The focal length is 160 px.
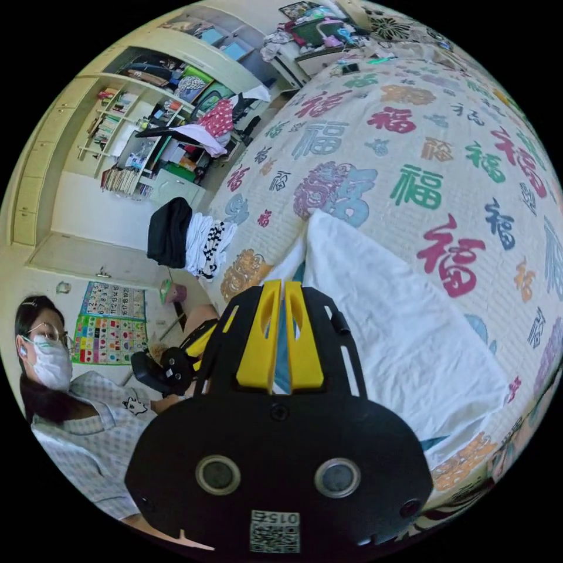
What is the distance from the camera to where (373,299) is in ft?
0.723

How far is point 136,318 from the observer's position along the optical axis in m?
1.137

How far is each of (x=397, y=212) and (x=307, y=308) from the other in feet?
0.789

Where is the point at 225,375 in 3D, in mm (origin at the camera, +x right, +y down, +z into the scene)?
(-24, 37, 60)

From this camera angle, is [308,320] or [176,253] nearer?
[308,320]

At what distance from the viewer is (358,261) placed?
0.242 m

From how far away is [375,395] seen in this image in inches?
7.57

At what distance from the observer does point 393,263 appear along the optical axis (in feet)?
0.683

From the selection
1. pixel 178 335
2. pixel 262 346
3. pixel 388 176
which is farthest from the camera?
pixel 178 335

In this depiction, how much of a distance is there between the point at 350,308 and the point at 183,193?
2.124 metres

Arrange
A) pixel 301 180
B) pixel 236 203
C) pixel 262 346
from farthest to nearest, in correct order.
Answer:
1. pixel 236 203
2. pixel 301 180
3. pixel 262 346

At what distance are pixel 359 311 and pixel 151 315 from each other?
5.794 ft

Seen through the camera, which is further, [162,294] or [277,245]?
[162,294]

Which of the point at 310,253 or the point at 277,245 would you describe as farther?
the point at 277,245

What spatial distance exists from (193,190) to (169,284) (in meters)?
1.126

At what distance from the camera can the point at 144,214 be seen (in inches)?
64.18

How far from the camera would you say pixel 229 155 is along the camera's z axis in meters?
1.502

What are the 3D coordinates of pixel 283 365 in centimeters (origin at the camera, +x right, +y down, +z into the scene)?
(0.2, 15.4, 29.7)

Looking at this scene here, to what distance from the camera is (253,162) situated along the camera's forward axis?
1.508ft

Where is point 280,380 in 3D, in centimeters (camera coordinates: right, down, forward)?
(-0.4, 18.5, 29.3)

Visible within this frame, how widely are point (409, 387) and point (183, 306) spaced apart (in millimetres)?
1892

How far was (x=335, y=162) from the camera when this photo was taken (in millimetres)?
283

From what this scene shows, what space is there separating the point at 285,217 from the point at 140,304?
174.5cm
